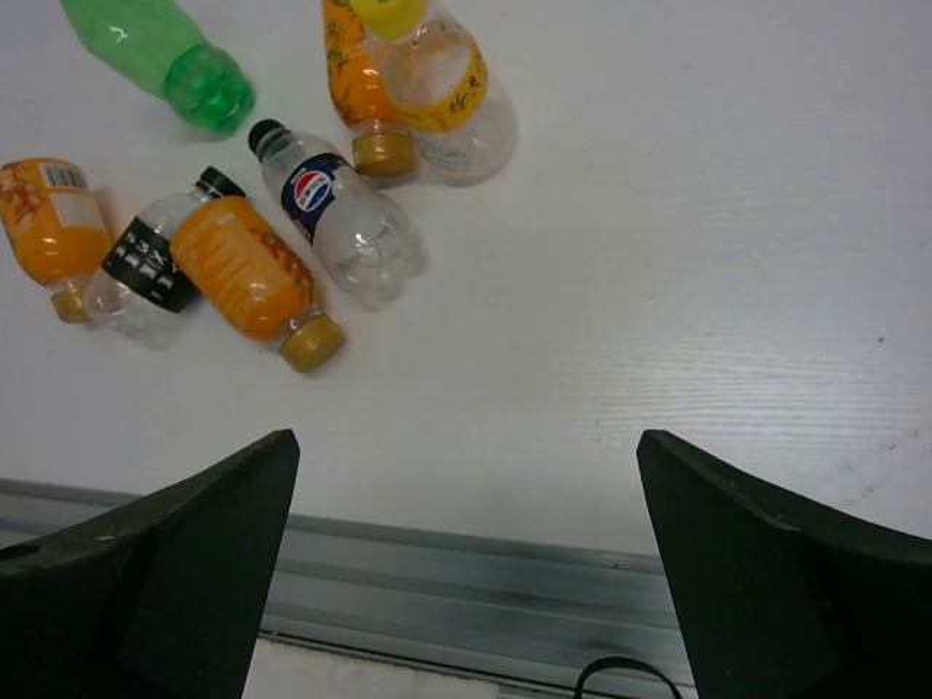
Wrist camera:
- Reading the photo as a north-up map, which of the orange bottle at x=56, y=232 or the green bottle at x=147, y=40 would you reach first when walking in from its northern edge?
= the green bottle
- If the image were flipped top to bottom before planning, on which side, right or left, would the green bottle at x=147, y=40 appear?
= left
